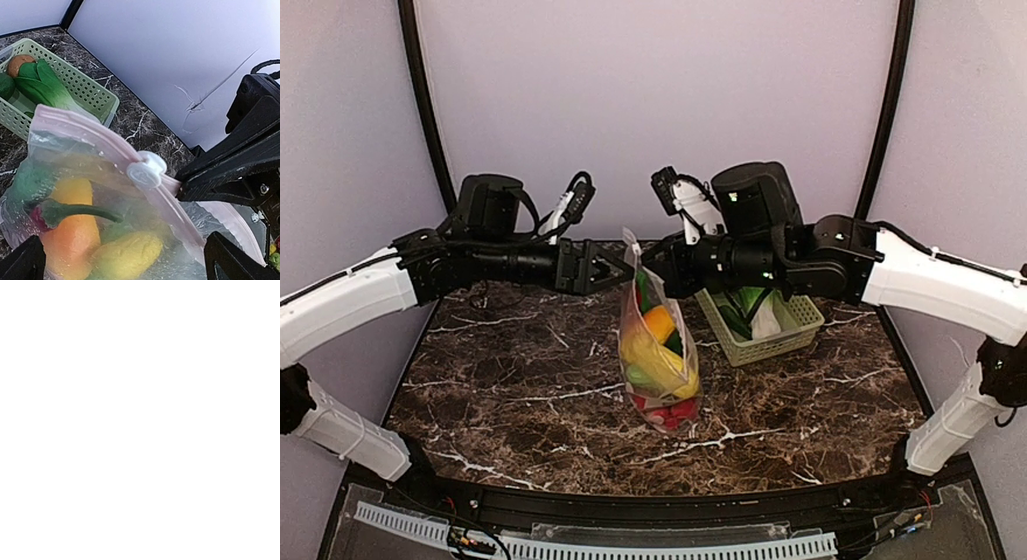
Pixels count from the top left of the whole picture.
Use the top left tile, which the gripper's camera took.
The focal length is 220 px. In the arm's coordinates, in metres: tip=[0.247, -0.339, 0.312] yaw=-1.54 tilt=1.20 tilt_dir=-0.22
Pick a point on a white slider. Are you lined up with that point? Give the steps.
White slider: at (146, 169)
Spot straight below the gripper: (26, 266)
Offset right in the image ≈ -0.007 m (measured in the arm's xy plane; from this camera angle, the point appears right of the landing spot)
Offset up in the image ≈ 0.027 m
Image right, in the arm's axes = (cos(yaw), sin(yaw)) = (cos(-1.54), sin(-1.54)) = (0.031, -1.000)
Image up, in the arm's axes = (-sin(yaw), cos(yaw)) = (1.000, 0.031)
Move = offset right * image right + offset up * image up = -0.007 * (0.031, -1.000) + 0.027 * (1.000, 0.031) = (0.027, 0.008) m
Goal = tip + move = (0.247, -0.339) + (0.027, 0.008) = (0.274, -0.331) m
Length of the move = sqrt(0.027^2 + 0.008^2) = 0.028 m
Lined up (within 0.02 m)? 0.028 >= 0.02, so no
